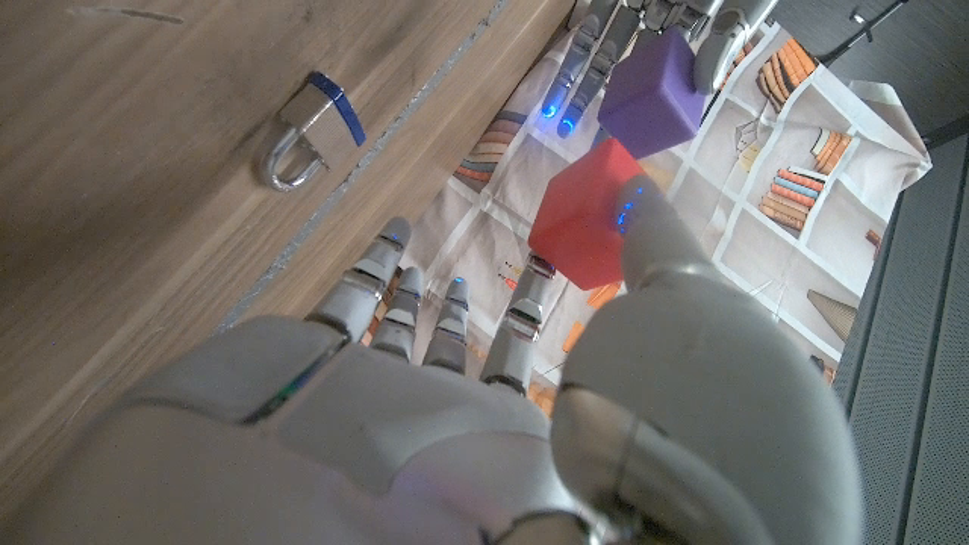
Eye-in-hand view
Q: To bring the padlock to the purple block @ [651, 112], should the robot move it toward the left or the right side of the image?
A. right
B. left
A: A
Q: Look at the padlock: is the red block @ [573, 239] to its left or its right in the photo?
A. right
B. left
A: A
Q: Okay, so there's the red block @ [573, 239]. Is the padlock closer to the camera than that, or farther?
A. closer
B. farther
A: B
